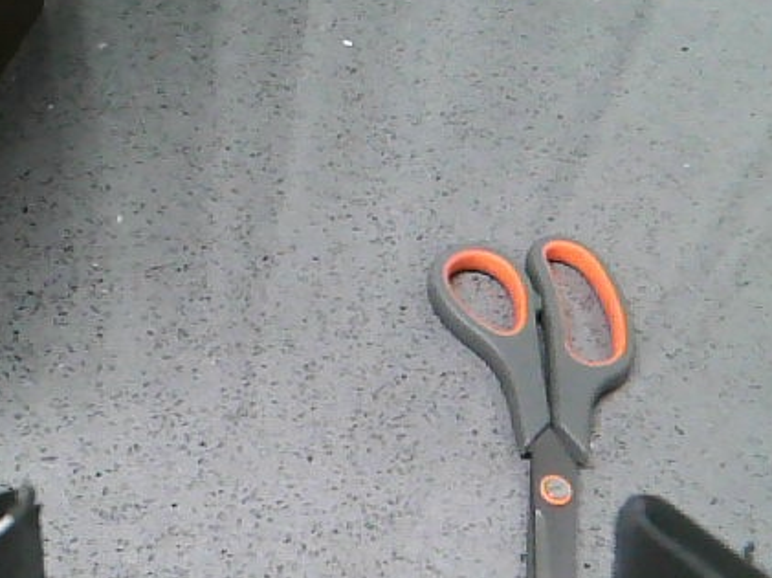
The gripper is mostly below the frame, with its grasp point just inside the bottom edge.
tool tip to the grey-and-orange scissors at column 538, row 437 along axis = 0.17 m
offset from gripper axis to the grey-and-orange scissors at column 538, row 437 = Right by 0.07 m and down by 0.08 m
